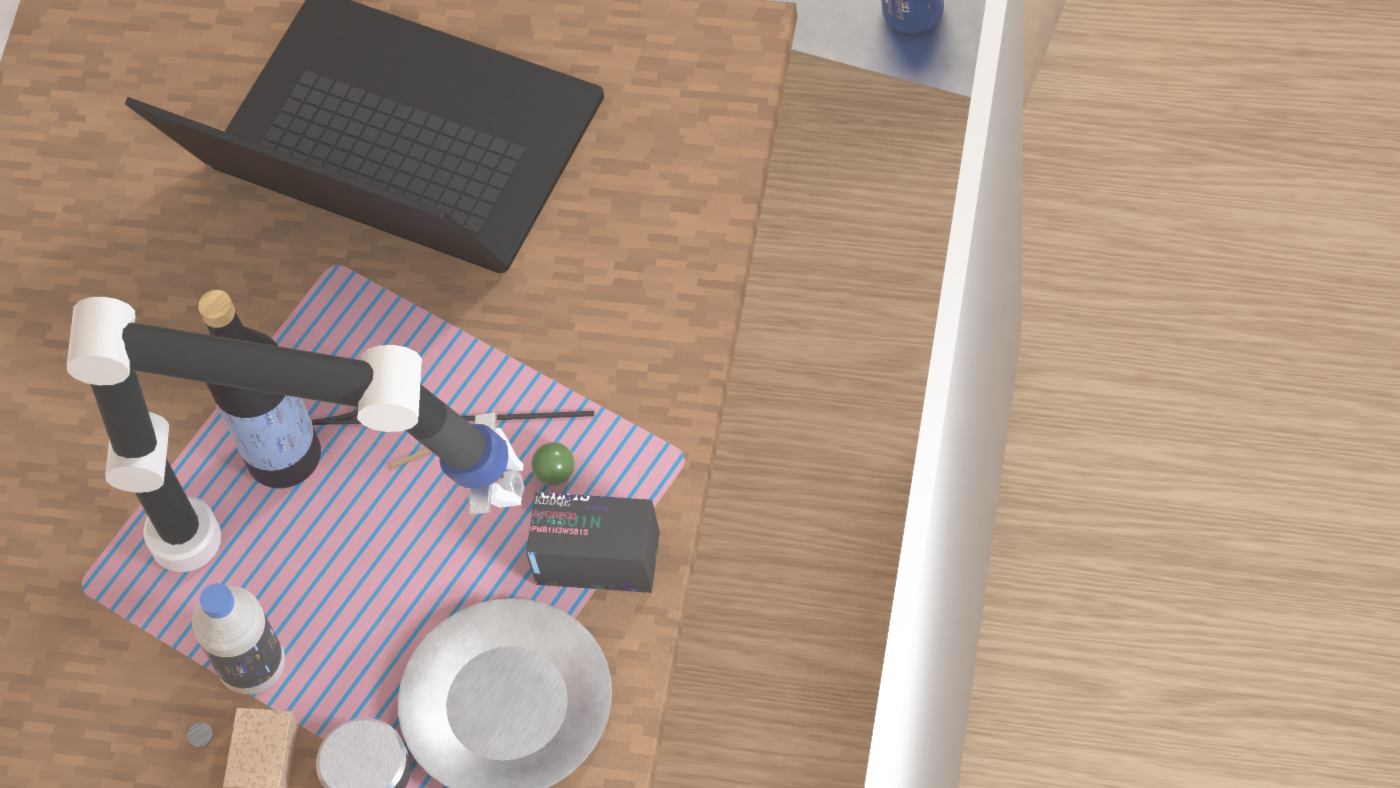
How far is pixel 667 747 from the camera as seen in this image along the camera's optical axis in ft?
11.847

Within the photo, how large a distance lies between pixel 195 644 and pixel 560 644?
0.358 metres

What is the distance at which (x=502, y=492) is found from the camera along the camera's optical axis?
2.855 meters

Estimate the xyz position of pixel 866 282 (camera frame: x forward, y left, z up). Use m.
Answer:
(3.885, -0.211, 0.141)

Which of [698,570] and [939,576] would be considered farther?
[698,570]

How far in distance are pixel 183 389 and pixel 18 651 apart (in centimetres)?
31.5

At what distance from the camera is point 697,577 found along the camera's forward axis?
3712 mm

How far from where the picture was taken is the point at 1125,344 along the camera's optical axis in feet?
12.500

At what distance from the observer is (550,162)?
3176 millimetres

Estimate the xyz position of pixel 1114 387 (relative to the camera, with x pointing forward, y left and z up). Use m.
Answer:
(3.783, -0.511, 0.008)

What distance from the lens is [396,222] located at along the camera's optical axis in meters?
3.069

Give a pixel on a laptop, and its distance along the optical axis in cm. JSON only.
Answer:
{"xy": [400, 130], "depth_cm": 321.2}

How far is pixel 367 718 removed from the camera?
287.7 centimetres

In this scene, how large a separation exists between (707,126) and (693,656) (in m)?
0.755

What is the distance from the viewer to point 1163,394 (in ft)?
12.376

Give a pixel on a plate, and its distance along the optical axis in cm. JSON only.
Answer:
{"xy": [505, 696], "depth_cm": 290.5}

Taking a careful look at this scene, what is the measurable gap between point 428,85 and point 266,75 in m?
0.177

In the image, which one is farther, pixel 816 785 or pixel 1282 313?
pixel 1282 313
